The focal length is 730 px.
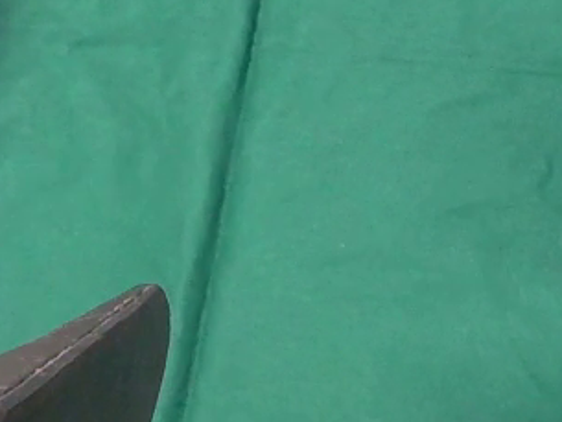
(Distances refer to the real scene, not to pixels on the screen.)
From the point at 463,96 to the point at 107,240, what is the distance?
20.5 centimetres

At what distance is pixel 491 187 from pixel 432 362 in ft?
0.29

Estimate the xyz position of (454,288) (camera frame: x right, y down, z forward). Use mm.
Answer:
(82, 37, 336)

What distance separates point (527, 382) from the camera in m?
0.32

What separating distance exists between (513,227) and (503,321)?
0.04m

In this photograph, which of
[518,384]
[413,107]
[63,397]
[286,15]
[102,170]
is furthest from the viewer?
[102,170]

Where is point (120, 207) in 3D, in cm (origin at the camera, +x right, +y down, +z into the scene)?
(-8.6, -0.2, 40.7)

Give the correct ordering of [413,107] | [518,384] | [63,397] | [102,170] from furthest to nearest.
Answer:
[102,170] → [413,107] → [518,384] → [63,397]

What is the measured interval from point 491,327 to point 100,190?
0.22 meters

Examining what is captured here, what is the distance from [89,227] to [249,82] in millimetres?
120

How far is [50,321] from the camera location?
0.42m

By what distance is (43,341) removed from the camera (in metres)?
0.12

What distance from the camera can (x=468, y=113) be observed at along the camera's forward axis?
1.117 ft

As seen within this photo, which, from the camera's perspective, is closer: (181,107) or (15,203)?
(181,107)

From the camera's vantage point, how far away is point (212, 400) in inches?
14.89

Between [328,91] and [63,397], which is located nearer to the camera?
[63,397]

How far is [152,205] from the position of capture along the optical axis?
0.40 meters

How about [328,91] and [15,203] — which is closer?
[328,91]

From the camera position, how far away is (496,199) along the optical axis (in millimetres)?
332

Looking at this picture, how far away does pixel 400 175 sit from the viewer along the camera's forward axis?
350 mm

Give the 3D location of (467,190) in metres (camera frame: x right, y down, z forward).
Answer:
(0.089, -0.010, 0.338)

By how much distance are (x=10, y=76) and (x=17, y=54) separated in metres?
0.01

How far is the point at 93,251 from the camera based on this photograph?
411 mm
